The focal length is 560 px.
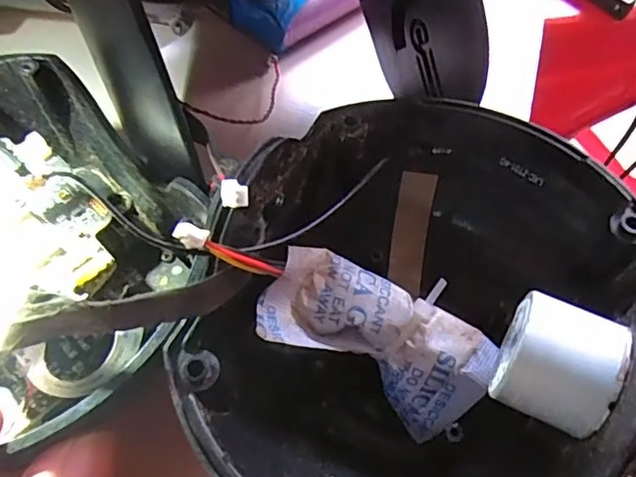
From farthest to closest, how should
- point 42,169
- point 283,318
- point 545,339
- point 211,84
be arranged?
point 211,84, point 42,169, point 283,318, point 545,339

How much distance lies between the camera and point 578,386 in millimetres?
105

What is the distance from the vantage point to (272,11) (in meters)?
0.224

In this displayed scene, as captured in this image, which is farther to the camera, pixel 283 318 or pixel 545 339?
pixel 283 318

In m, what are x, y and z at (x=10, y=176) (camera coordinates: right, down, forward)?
(-0.083, -0.017, 0.152)

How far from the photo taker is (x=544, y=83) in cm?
34.0

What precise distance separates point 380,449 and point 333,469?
16mm

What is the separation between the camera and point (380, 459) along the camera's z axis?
0.144 metres

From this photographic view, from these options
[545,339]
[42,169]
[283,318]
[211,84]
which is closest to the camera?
[545,339]

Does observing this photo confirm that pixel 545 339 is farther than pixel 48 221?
No

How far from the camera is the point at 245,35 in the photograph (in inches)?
9.47

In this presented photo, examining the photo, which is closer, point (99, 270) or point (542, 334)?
point (542, 334)

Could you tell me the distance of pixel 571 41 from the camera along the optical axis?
31.9 cm

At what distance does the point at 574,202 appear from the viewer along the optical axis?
0.140 meters

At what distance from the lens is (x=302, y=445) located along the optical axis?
138mm

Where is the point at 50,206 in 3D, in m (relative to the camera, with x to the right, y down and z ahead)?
(-0.071, -0.009, 0.148)

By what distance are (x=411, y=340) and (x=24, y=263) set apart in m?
0.096

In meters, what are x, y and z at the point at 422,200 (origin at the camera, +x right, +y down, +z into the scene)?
(0.030, -0.011, 0.163)

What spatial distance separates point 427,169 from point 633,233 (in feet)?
0.181

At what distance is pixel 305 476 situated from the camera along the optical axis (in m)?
0.130

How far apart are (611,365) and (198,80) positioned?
0.182 meters

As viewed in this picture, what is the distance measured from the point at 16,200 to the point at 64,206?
1.3 cm
